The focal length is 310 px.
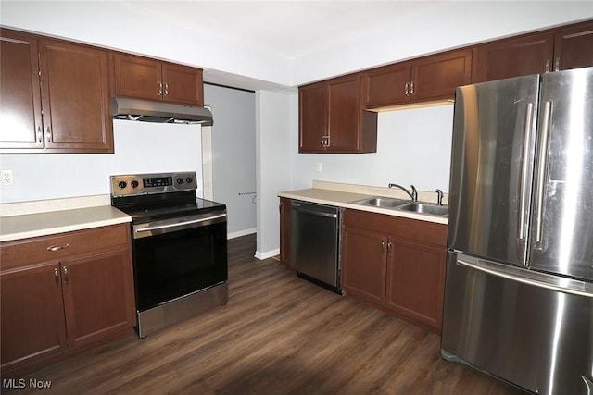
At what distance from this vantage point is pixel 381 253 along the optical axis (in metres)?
2.70

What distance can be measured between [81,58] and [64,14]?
0.28m

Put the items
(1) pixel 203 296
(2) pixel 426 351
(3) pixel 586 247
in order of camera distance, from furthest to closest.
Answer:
(1) pixel 203 296 → (2) pixel 426 351 → (3) pixel 586 247

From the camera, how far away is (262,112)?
3.91m

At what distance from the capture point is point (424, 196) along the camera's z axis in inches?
116

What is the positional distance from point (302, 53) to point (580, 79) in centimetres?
256

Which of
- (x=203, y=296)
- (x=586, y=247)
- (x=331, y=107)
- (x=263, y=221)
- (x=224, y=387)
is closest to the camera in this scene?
(x=586, y=247)

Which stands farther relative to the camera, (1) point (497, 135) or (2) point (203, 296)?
(2) point (203, 296)

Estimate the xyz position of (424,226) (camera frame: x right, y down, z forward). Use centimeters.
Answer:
(97, 22, 238)

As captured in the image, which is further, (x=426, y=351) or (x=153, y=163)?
(x=153, y=163)

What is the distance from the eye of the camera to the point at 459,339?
6.79 feet

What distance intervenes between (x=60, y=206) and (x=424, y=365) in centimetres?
293

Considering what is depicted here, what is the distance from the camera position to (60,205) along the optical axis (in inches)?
96.8

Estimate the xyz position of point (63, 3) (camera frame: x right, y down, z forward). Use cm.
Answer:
(-160, -133, 215)

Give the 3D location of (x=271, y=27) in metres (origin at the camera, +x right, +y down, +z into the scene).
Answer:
(-0.21, -1.49, 2.75)

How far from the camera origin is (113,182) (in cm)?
268

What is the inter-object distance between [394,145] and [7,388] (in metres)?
3.43

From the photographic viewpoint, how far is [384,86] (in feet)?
9.39

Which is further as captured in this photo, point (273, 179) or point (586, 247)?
point (273, 179)

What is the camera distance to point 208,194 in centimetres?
458

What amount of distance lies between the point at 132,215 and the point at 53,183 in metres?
0.73

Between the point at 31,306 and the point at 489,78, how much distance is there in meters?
3.39

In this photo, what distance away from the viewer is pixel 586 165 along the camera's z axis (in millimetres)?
1527
